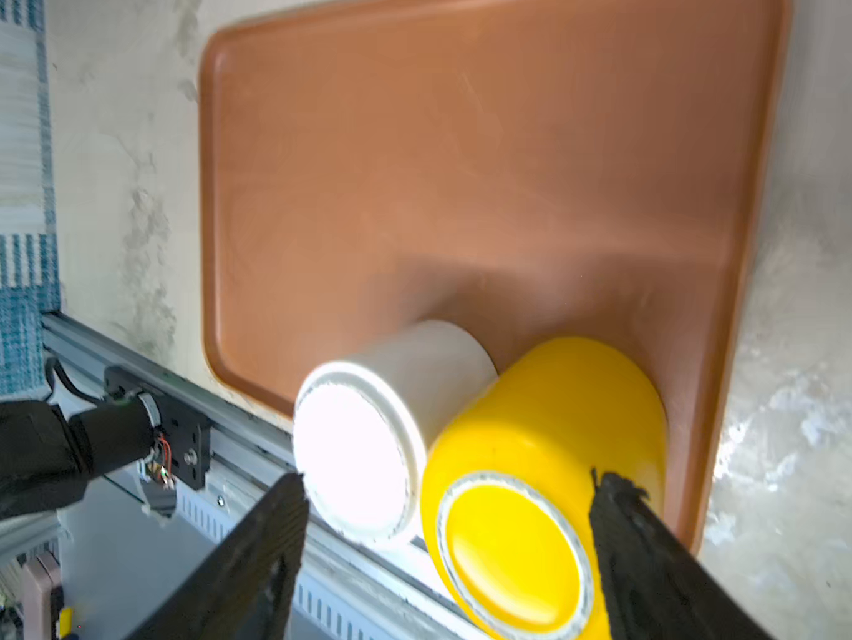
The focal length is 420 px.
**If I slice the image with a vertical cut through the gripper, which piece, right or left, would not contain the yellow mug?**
Left

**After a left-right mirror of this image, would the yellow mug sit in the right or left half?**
Left

